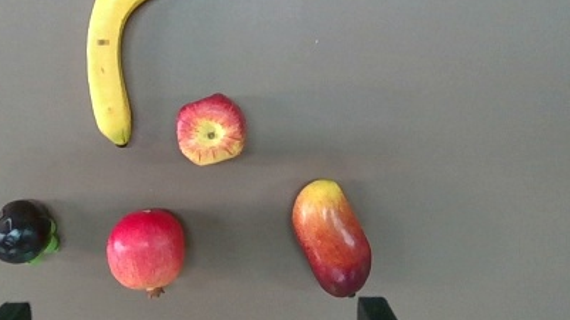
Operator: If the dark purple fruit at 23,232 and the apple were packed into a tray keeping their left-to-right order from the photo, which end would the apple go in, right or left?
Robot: right
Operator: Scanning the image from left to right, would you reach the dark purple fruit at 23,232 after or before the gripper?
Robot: before
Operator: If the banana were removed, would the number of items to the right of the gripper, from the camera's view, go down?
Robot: no
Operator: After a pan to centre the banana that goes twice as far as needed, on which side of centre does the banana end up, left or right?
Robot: right
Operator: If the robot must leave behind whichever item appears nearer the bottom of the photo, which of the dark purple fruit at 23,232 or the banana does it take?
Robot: the banana
